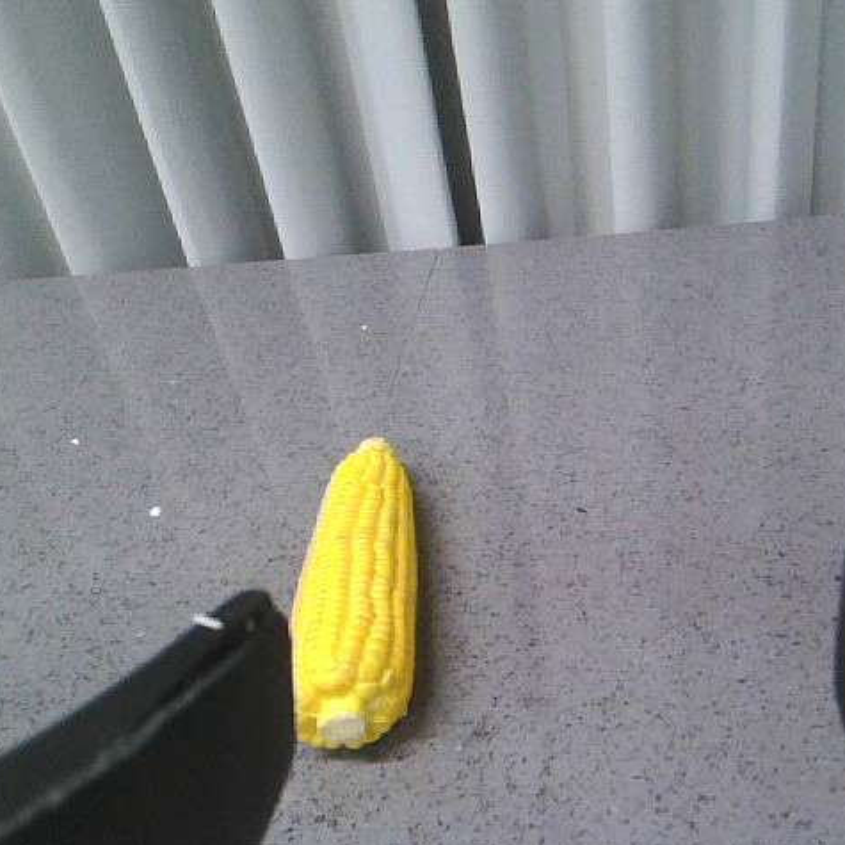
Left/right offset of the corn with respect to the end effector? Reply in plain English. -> The horizontal offset in the image from the tool tip to the corn is 0.081 m to the left.
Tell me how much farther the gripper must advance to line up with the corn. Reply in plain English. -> The axial distance from the jaws to the corn is 0.193 m.
